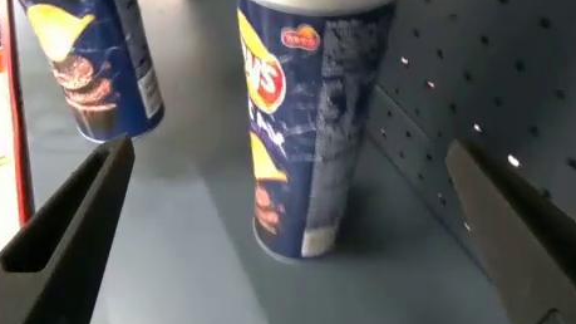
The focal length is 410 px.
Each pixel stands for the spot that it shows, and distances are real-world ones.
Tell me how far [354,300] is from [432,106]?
14.8 centimetres

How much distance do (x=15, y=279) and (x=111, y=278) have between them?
0.828 ft

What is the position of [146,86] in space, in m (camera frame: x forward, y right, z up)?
(0.285, -0.101, 0.054)

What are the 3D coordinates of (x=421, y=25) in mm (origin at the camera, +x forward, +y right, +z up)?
(270, 86, 89)

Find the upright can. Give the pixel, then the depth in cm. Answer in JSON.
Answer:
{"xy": [310, 99], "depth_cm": 17.8}

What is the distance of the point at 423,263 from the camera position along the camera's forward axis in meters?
0.31

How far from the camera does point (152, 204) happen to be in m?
0.34

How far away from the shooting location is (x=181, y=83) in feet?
1.43

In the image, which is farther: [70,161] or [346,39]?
[70,161]

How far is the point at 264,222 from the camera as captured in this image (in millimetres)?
283

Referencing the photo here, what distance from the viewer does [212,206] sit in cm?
34.5

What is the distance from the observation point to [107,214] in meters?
0.10

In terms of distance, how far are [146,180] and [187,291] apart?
4.39 inches

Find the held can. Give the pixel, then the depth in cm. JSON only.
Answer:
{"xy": [97, 49], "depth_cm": 24.6}

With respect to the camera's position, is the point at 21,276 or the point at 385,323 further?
the point at 385,323

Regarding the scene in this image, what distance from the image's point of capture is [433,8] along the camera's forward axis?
25.6 cm

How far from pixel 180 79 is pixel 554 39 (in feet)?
1.13

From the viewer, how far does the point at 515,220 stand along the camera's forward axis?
9.3cm

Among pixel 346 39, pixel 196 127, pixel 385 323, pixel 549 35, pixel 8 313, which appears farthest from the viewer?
pixel 196 127
